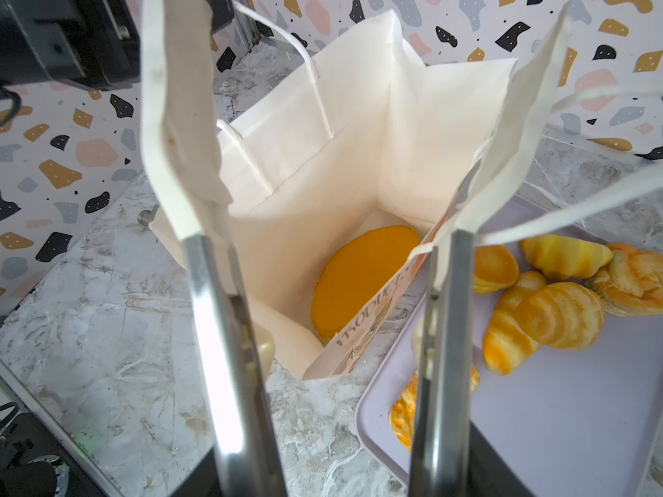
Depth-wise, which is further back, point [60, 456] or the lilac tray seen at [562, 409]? Point [60, 456].
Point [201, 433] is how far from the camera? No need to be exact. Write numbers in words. Thirty-six centimetres.
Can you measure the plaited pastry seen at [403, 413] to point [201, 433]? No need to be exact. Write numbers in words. Twenty-five centimetres.
